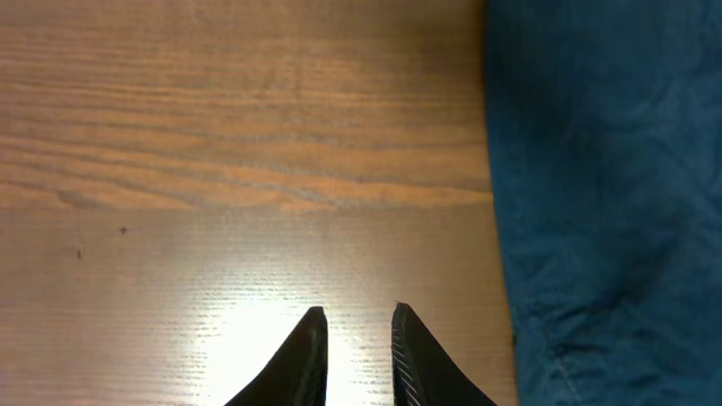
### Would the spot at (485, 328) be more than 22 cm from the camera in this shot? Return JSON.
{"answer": true}

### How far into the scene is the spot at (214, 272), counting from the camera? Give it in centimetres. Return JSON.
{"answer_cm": 27.8}

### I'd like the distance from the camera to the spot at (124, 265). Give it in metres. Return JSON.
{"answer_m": 0.275}

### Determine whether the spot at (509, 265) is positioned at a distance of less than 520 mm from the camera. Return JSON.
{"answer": true}

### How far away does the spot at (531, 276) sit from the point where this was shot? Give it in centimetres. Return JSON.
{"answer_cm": 28.1}

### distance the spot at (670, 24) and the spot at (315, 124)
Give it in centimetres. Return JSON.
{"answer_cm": 26.6}

